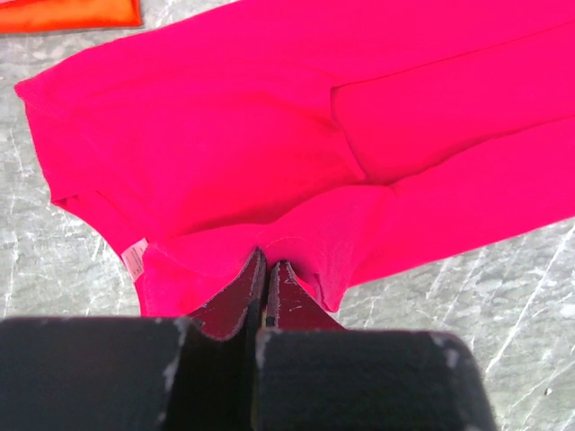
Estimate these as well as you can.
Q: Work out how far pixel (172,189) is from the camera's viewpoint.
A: 11.0 inches
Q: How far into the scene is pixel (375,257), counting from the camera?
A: 12.0 inches
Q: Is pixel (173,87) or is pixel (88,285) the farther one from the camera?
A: Pixel (88,285)
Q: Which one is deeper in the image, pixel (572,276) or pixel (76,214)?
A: Pixel (572,276)
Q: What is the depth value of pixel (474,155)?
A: 11.5 inches
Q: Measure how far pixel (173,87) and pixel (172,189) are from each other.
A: 3.1 inches
